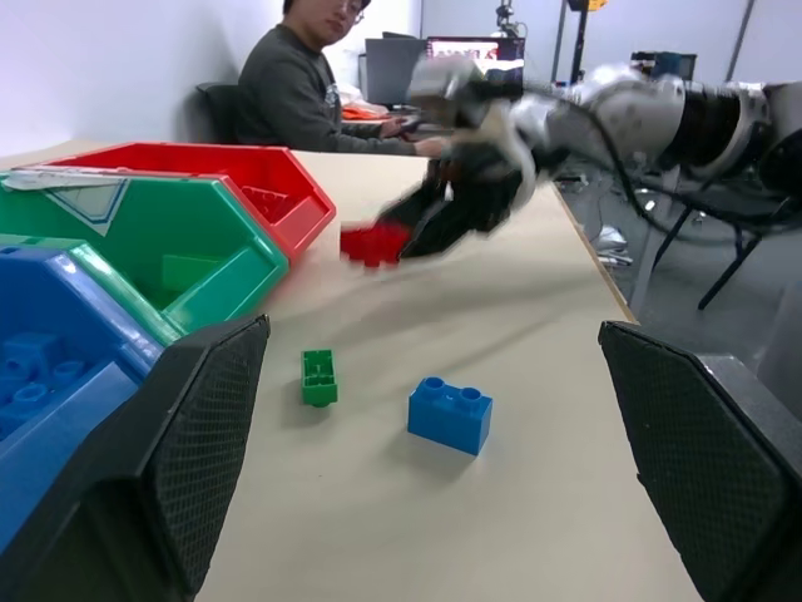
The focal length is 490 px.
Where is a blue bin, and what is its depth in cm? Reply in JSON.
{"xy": [77, 356], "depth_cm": 18.4}
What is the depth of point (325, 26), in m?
1.213
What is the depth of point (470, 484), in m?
0.191
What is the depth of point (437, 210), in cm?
32.3
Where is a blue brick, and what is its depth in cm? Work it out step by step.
Pixel: (449, 414)
Endpoints: (439, 441), (458, 388)
Apparent size = sqrt((458 - 439)^2 + (441 - 388)^2) = 56 px
True size ≈ 2.4 cm
Distance = focal length * true size / apparent size = 490 * 2.4 / 56 = 21.0 cm
